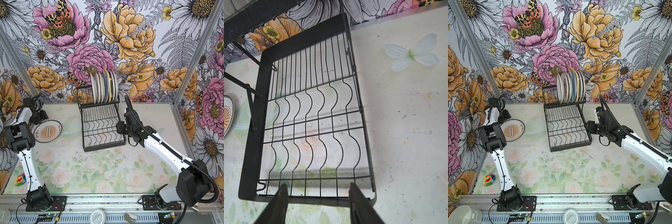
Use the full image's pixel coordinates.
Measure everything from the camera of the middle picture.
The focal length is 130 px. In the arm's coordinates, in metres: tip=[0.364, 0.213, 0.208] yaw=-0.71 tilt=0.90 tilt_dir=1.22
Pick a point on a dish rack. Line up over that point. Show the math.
Dish rack: at (248, 164)
Where the gripper would land: (354, 176)
Error right in the picture ≈ -0.240 m
Error up in the picture ≈ 0.023 m
Picture right, in the arm's axes = (cos(yaw), sin(yaw)) = (cos(-0.71), sin(-0.71)) = (0.758, -0.652)
Picture up, in the arm's axes = (-sin(yaw), cos(yaw)) = (0.652, 0.758)
Move = error right * picture right + error up * picture up = -0.240 * (0.758, -0.652) + 0.023 * (0.652, 0.758) = (-0.167, 0.174) m
New position = tip + move = (0.364, 0.213) + (-0.167, 0.174) = (0.197, 0.387) m
Distance to move = sqrt((-0.167)^2 + 0.174^2) = 0.241 m
Already lined up (within 0.02 m)? 0.241 >= 0.02, so no
